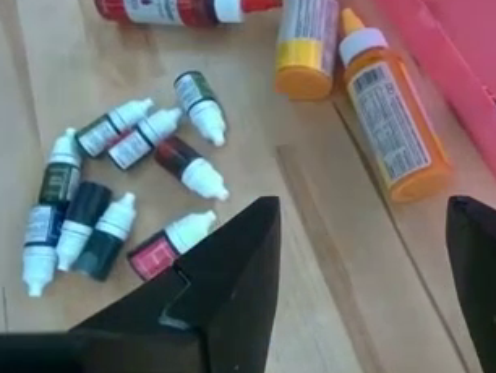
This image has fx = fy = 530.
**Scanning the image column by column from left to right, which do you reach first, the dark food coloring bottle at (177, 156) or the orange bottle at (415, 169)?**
The dark food coloring bottle.

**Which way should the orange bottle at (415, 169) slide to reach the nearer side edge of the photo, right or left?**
Right.

